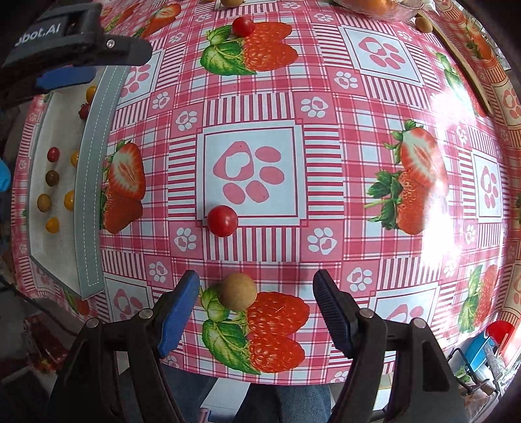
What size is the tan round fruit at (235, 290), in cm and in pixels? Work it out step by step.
True size: about 2.4 cm
Edge pixels: (223, 278), (250, 305)
Apparent size = sqrt((250 - 223)^2 + (305 - 278)^2) = 38 px
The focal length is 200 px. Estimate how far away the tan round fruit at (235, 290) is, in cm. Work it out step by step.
Distance from the camera = focal length * true size / apparent size = 200 * 2.4 / 38 = 12.6 cm
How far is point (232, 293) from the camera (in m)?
0.118
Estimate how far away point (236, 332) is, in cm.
14.2
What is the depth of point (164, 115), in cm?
14.2
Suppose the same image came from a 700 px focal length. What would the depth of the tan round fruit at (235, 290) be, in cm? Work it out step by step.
Distance from the camera = focal length * true size / apparent size = 700 * 2.4 / 38 = 44.2 cm
